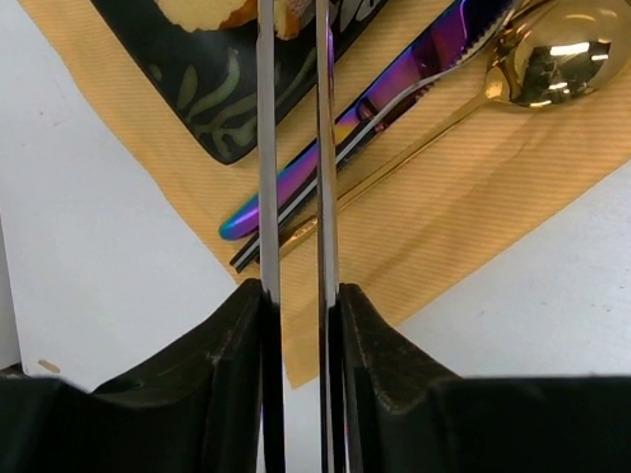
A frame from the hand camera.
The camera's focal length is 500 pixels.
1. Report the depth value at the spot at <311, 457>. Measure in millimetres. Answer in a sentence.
The z-distance from the camera to the spot at <311, 457> is 299 mm.
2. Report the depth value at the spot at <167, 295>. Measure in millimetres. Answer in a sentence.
The z-distance from the camera to the spot at <167, 295> is 330 mm.
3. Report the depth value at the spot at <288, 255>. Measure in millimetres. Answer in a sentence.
The z-distance from the camera to the spot at <288, 255> is 263 mm.
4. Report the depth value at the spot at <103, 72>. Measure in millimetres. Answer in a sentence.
The z-distance from the camera to the spot at <103, 72> is 295 mm.
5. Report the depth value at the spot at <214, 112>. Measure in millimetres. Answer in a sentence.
The z-distance from the camera to the spot at <214, 112> is 243 mm.
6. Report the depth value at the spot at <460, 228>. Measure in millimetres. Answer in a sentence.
The z-distance from the camera to the spot at <460, 228> is 209 mm.
